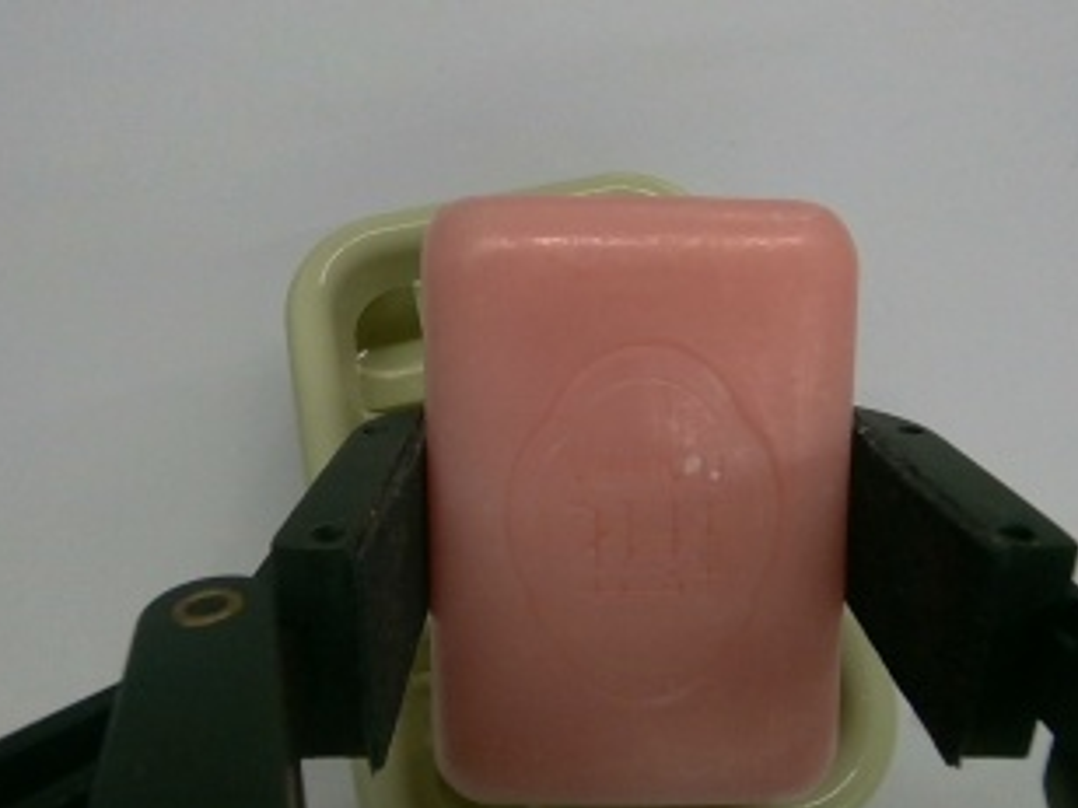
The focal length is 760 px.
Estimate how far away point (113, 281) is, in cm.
17.4
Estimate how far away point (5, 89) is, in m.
0.192
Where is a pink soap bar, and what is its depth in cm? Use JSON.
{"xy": [642, 320], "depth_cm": 8.2}
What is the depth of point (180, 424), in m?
0.163
